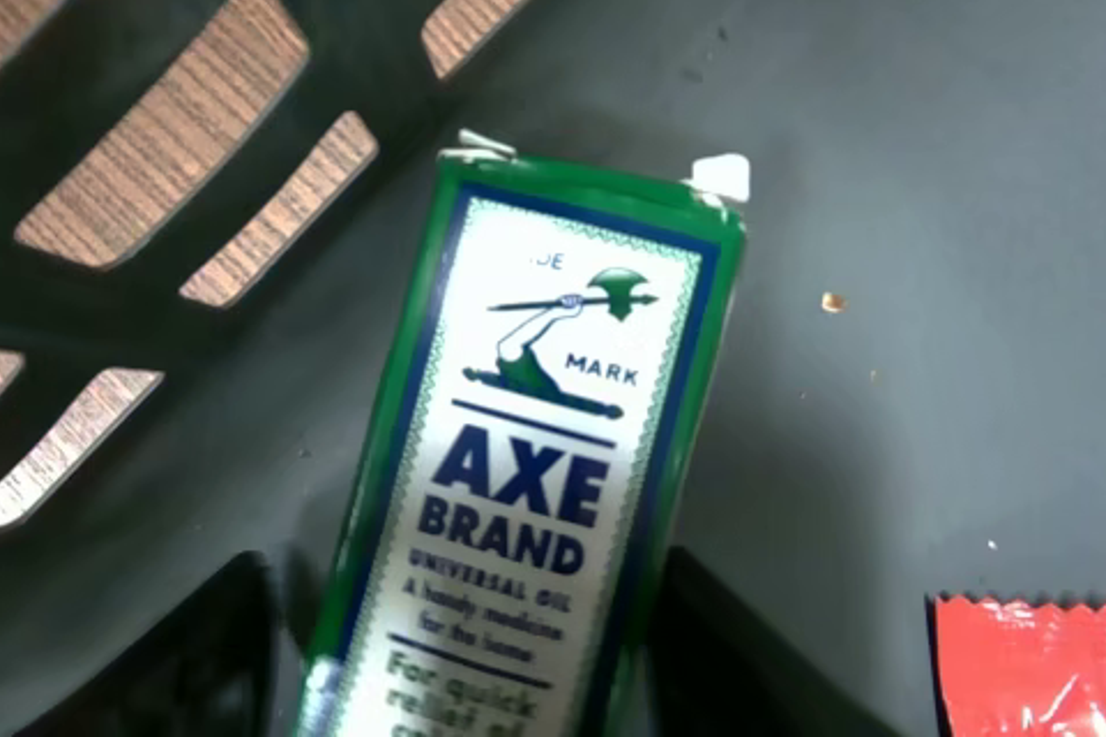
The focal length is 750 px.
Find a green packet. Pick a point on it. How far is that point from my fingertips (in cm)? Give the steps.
Where the fingertips would meet: at (457, 589), depth ≈ 9.5 cm
Green packet: at (538, 411), depth ≈ 7.5 cm
Ahead = object depth − fingertip depth = 7.5 − 9.5 = -2.0 cm
Right of the fingertips ≈ 0.8 cm
Down from the fingertips ≈ -2.5 cm
Distance = √(ahead² + right² + down²) = √((-2.0)² + 0.8² + (-2.5)²) = 3.3 cm
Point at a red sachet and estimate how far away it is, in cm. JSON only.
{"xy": [1079, 671], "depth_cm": 9.4}
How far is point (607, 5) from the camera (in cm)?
10.1
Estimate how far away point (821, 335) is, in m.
0.101
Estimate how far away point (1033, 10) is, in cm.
10.1
